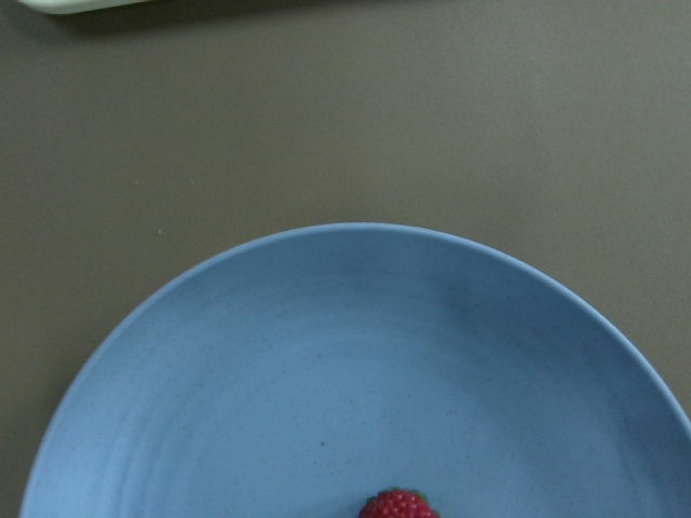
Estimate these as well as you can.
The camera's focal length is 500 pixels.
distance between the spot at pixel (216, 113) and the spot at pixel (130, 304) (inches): 3.4
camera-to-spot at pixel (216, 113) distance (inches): 8.2
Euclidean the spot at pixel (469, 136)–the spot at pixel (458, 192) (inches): 0.9
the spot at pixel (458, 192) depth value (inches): 7.7
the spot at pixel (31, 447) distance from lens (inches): 7.8
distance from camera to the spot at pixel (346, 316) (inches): 7.3
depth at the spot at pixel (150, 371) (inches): 7.1
